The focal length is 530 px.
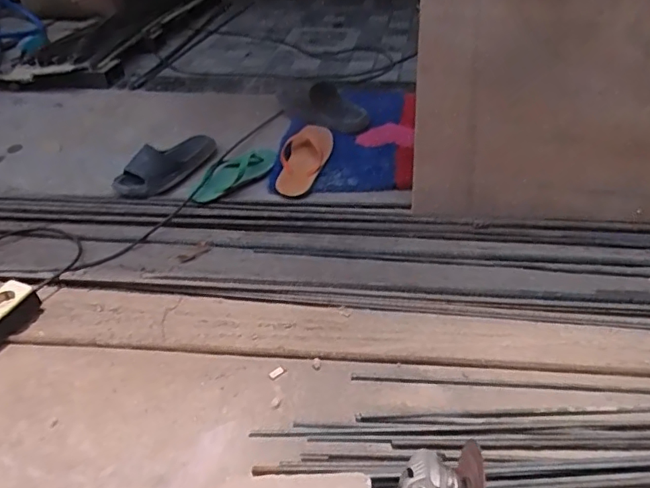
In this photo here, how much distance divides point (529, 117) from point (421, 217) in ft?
0.921

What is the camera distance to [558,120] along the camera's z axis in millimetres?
1023

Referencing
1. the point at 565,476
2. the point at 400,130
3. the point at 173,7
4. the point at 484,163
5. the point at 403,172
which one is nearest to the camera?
the point at 565,476

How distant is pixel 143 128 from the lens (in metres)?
1.440

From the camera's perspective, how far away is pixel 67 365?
844 mm

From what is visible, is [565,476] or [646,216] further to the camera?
[646,216]

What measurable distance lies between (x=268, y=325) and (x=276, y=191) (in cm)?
40.5

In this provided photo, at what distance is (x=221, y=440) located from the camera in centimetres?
71.5

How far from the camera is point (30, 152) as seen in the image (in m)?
1.440

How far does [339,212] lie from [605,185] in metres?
0.523

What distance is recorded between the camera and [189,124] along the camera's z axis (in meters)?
1.463

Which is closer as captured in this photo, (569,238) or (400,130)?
(569,238)

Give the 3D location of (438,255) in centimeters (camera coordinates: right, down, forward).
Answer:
(21.4, 2.2, 100.2)

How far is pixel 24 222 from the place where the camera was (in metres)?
1.199

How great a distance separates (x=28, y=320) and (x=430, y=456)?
0.743 m

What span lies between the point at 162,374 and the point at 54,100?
1222 millimetres

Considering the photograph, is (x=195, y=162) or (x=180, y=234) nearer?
(x=180, y=234)

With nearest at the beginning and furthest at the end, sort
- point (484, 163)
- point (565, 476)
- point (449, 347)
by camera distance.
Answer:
point (565, 476) → point (449, 347) → point (484, 163)

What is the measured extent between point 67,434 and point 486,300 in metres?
0.667

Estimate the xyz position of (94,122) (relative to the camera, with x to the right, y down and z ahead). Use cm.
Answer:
(-64.0, -33.6, 148.1)

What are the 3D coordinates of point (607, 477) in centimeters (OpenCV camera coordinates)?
(32.8, 27.1, 62.1)

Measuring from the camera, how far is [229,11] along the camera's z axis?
2369 millimetres

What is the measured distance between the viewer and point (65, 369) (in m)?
0.837
